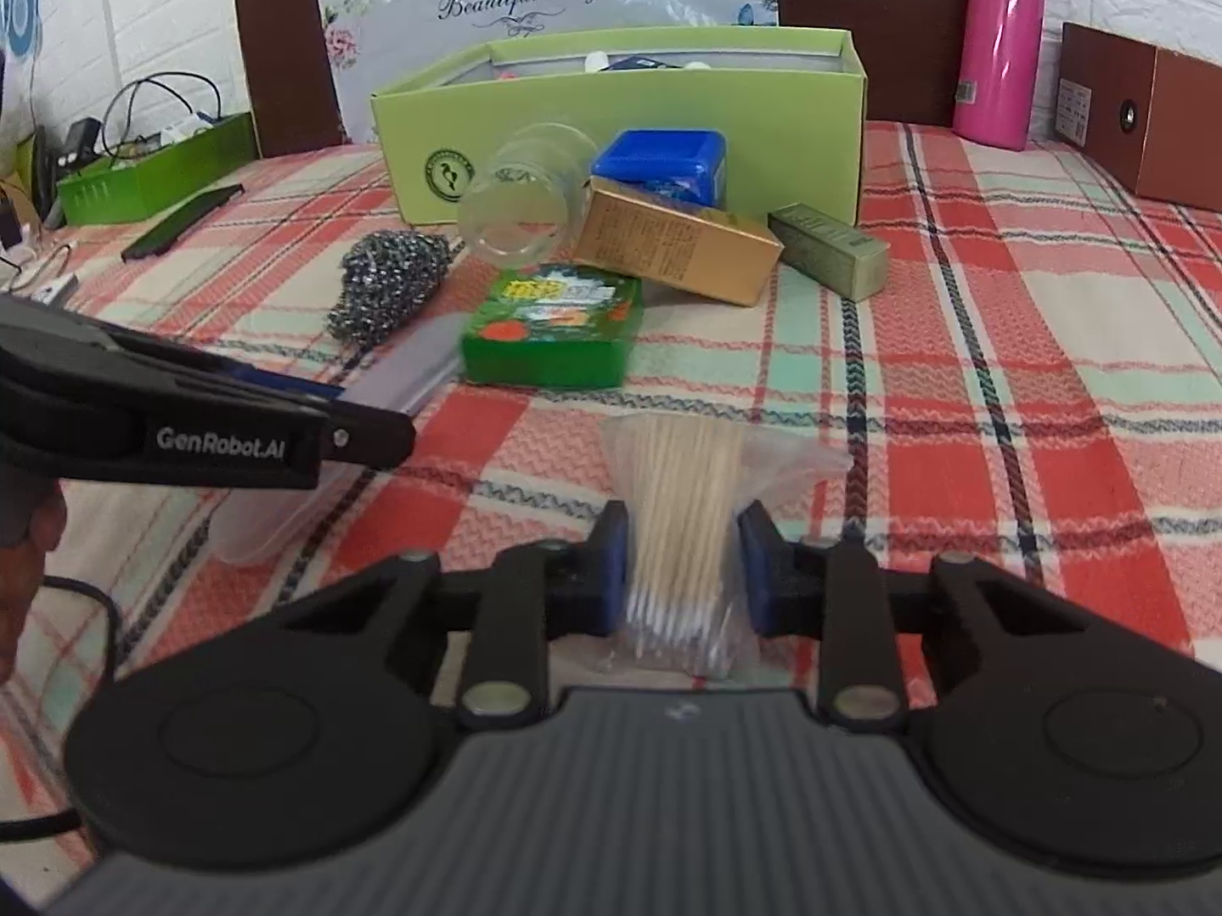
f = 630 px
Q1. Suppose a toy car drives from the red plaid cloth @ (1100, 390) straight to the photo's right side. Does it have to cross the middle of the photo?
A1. no

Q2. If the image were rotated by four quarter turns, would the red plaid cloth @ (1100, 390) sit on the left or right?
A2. right

